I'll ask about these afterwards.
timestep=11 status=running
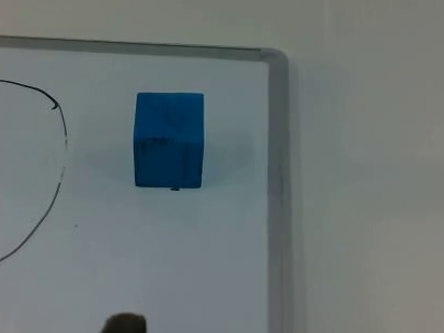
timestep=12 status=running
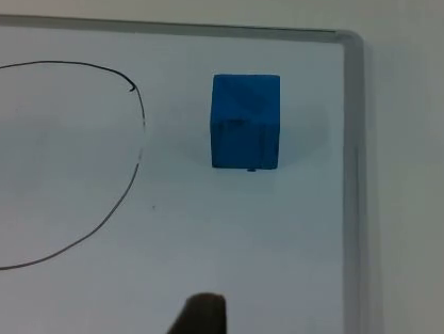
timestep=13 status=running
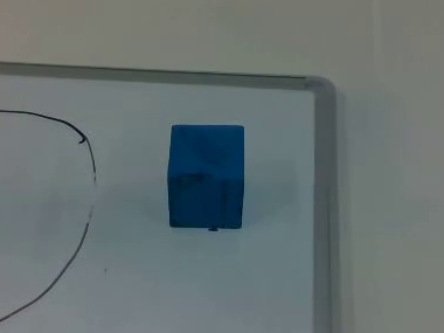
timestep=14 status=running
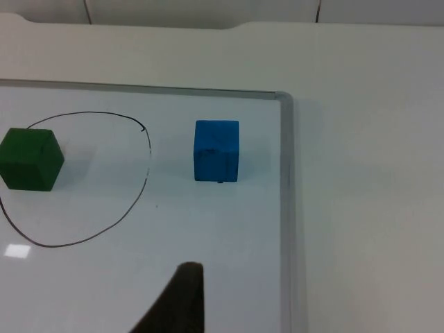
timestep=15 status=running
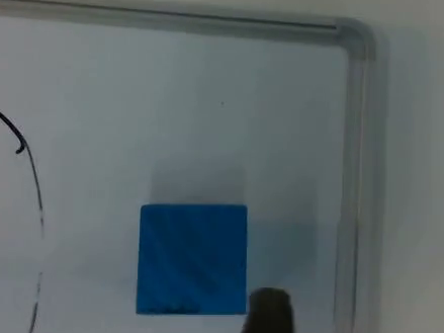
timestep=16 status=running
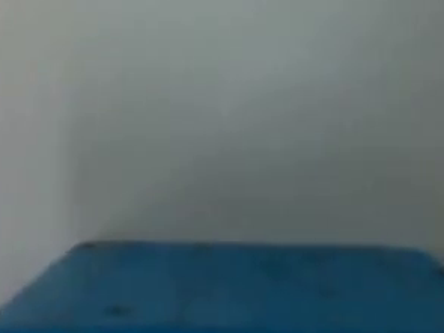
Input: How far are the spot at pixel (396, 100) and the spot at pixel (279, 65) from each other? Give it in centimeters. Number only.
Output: 1.7
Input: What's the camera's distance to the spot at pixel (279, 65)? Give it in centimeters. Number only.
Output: 13.0
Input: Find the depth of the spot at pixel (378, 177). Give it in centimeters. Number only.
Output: 13.0
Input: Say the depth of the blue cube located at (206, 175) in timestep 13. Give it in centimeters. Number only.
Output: 44.6
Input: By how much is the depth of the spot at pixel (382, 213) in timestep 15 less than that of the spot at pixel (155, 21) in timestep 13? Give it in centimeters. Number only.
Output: 32.7
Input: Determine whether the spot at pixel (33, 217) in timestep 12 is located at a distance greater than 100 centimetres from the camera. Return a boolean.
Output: false
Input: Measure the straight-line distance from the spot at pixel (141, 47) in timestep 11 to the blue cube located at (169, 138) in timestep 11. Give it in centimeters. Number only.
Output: 17.8
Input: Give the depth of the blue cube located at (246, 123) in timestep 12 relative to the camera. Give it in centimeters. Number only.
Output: 44.5
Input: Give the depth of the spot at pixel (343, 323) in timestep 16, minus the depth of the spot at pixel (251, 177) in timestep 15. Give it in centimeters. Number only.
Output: -25.3
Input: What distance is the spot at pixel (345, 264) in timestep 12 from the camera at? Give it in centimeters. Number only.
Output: 42.5
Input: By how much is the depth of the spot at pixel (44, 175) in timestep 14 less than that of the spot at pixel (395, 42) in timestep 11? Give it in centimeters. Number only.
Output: 15.2
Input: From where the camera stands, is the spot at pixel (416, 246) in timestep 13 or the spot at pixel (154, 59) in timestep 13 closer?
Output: spot at pixel (416, 246) in timestep 13
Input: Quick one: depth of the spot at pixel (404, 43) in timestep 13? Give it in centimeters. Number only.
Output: 63.4
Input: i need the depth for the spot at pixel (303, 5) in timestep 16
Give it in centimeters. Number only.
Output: 13.0
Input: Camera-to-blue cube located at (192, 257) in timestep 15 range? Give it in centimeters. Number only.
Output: 27.7
